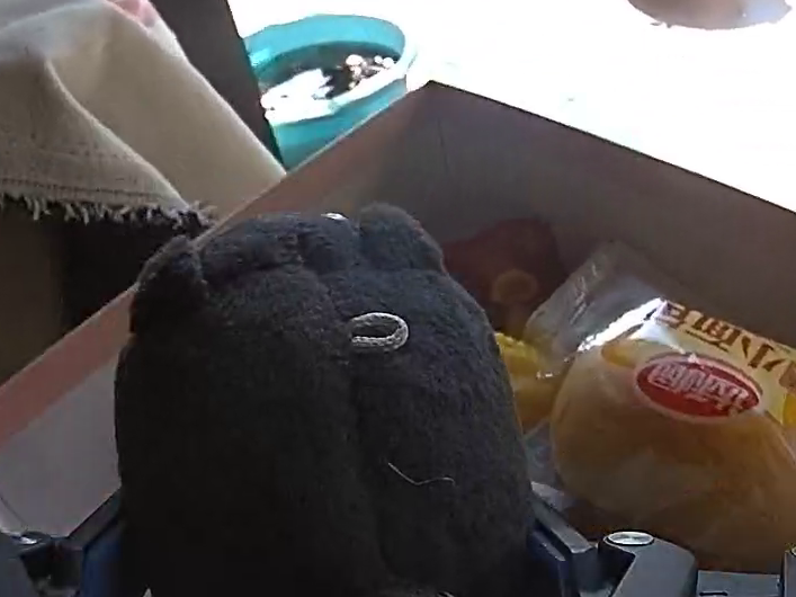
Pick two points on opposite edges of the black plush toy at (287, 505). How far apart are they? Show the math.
Physical size ≈ 5.8 cm
Edges: (125, 545), (525, 447)
Apparent size = √((525 - 125)² + (545 - 447)²) = 412 px
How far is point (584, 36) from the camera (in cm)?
148.6
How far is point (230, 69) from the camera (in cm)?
101.5
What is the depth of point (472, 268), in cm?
28.0
